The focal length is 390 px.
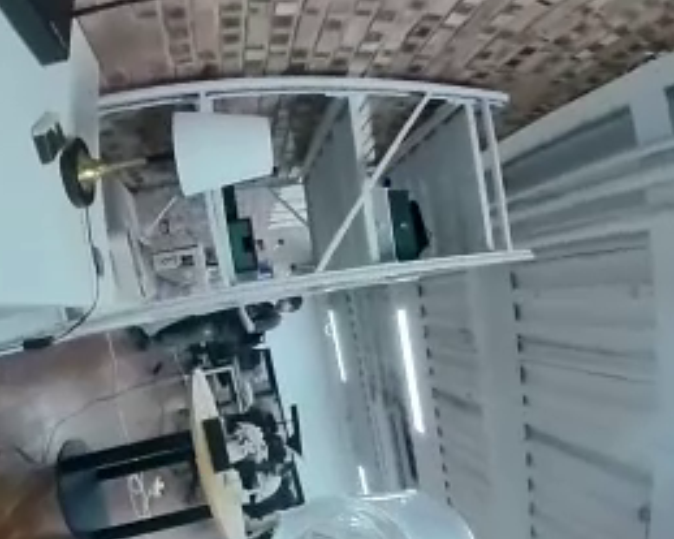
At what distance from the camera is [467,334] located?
389.3 centimetres

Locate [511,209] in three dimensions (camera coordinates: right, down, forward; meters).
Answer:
(1.151, -0.442, 2.533)

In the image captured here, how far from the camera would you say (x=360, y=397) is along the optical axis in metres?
5.228

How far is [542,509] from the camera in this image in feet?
9.424

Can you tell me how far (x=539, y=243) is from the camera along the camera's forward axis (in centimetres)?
224.0

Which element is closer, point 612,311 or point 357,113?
point 357,113

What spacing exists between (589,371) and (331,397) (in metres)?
3.727

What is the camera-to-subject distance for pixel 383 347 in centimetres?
511.8

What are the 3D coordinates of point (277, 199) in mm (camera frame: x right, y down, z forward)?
(-349, -412, 2377)

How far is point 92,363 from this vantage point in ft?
9.054

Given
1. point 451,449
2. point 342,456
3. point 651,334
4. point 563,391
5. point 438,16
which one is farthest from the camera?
point 342,456

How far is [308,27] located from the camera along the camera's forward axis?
3.630 feet

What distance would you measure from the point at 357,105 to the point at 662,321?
5.417ft

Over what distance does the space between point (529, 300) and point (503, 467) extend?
1.580 metres

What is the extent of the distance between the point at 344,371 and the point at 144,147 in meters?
4.306

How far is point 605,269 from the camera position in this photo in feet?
7.467

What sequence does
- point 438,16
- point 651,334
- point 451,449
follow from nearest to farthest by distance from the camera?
point 438,16
point 651,334
point 451,449

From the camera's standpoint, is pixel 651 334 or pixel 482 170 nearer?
pixel 482 170

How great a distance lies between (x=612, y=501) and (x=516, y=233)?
2139mm

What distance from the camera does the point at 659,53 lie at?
114.5 centimetres

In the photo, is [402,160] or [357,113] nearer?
[357,113]

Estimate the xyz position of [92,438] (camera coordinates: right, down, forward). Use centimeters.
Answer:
(-169.0, 103.8, 235.1)

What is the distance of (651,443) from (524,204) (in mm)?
1794
